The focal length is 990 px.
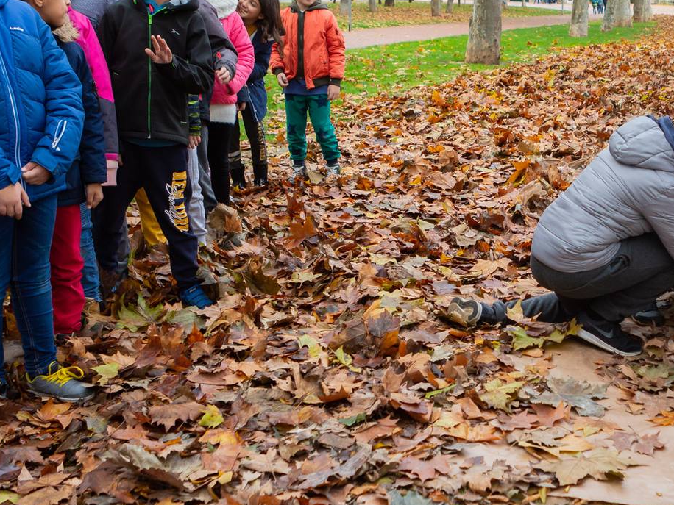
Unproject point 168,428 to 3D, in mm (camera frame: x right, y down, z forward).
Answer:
(-618, 664, 3916)

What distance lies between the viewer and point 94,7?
17.7 feet

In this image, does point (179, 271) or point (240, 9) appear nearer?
point (179, 271)

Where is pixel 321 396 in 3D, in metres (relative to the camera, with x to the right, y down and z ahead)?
(-0.05, 0.58, 4.08)

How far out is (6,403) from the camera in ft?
13.6

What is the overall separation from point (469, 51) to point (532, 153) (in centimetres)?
989

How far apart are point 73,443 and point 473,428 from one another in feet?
4.83

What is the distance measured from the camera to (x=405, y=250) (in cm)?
602

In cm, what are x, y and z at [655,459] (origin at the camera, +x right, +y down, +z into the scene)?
(114, 75, 344)

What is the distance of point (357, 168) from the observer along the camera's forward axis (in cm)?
860

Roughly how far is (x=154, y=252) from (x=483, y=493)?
3.39 m

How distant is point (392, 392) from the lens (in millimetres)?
4009

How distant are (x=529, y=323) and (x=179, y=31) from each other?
2.31 metres

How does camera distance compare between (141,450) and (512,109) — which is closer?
(141,450)

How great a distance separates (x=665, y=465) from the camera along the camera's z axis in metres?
3.39

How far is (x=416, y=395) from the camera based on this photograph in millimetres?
3988

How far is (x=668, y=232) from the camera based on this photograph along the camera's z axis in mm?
4258

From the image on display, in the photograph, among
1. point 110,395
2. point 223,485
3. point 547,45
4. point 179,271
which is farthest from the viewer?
point 547,45

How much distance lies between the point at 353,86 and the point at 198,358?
10.3 meters

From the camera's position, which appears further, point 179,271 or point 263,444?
point 179,271

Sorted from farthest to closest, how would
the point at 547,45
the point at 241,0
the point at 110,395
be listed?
the point at 547,45 > the point at 241,0 > the point at 110,395

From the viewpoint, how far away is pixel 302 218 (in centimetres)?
645

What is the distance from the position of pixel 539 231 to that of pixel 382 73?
38.9ft
